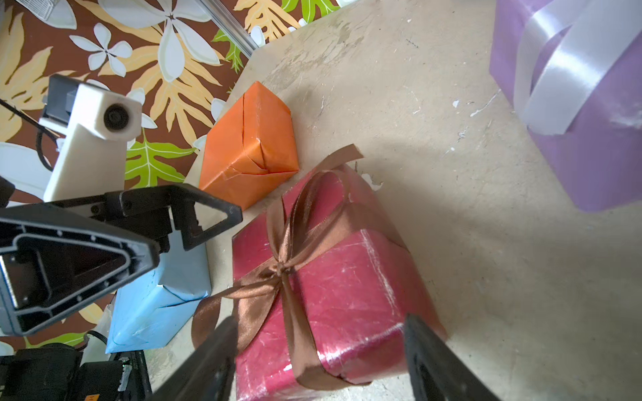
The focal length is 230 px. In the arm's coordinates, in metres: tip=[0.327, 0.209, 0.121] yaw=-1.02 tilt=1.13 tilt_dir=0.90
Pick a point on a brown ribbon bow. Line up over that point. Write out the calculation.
Brown ribbon bow: at (297, 244)
Where the gripper would land: (358, 332)
Error right in the image ≈ -0.041 m
Error up in the image ≈ 0.053 m
Image right, in the arm's axes = (cos(yaw), sin(yaw)) = (cos(-1.02), sin(-1.02)) = (0.523, -0.852)
Image up, in the arm's axes = (-sin(yaw), cos(yaw)) = (0.852, 0.523)
Move = error right * image right + error up * image up = -0.041 * (0.523, -0.852) + 0.053 * (0.852, 0.523) = (0.024, 0.063) m
Target = tip + move = (0.327, 0.209) + (0.024, 0.063) = (0.351, 0.272) m
Length of the move = sqrt(0.024^2 + 0.063^2) = 0.067 m
Already lined up (within 0.02 m)? 0.067 >= 0.02, so no
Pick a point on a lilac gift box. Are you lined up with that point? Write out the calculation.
Lilac gift box: at (578, 160)
Where the gripper would land: (358, 332)
Error right in the image ≈ 0.119 m
Error up in the image ≈ 0.071 m
Image right, in the arm's axes = (cos(yaw), sin(yaw)) = (cos(-1.02), sin(-1.02)) = (0.523, -0.852)
Image up, in the arm's axes = (-sin(yaw), cos(yaw)) = (0.852, 0.523)
Move = error right * image right + error up * image up = 0.119 * (0.523, -0.852) + 0.071 * (0.852, 0.523) = (0.123, -0.064) m
Target = tip + move = (0.327, 0.209) + (0.123, -0.064) = (0.450, 0.145) m
Length of the move = sqrt(0.123^2 + (-0.064)^2) = 0.139 m
Lined up (within 0.02 m)? 0.139 >= 0.02, so no
